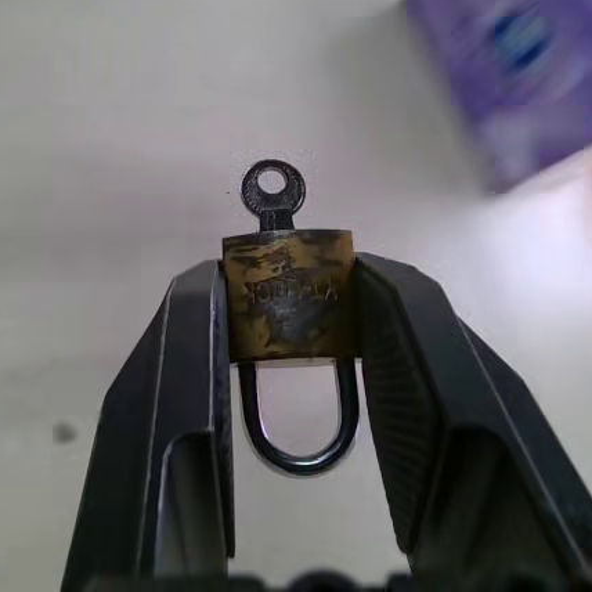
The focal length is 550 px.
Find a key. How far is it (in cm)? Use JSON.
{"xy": [271, 192], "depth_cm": 10.7}
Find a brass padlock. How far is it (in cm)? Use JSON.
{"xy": [288, 293], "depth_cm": 9.3}
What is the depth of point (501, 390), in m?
0.063
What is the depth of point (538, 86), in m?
0.216
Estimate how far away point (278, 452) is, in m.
0.090
